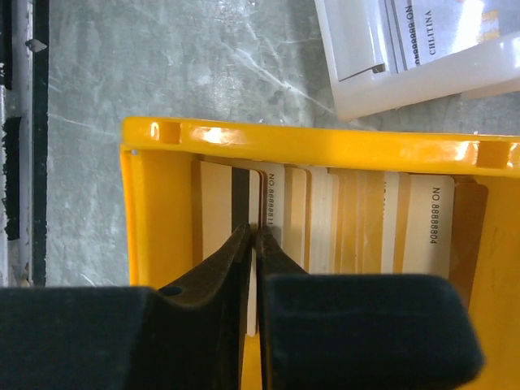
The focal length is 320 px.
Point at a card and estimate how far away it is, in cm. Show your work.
Position in the image: (431, 209)
Edges: (407, 224), (451, 227)
Size in the image = √((451 - 407)² + (227 - 224)²) = 44 px
True size ≈ 1.9 cm
Distance from the camera = focal length · true size / size in the image = 320 · 1.9 / 44 = 13.8 cm
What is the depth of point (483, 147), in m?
0.09
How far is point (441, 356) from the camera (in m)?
0.03
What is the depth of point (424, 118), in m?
0.15
